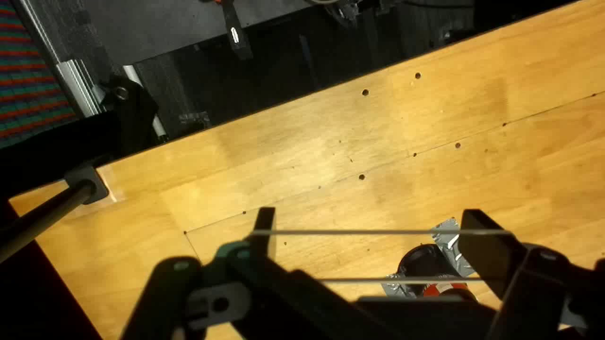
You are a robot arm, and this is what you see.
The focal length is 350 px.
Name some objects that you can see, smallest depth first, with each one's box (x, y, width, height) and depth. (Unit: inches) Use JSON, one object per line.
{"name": "black metal pole", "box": [0, 179, 95, 84], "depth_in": 13.8}
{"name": "black handled tool", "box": [214, 0, 39, 60], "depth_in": 18.3}

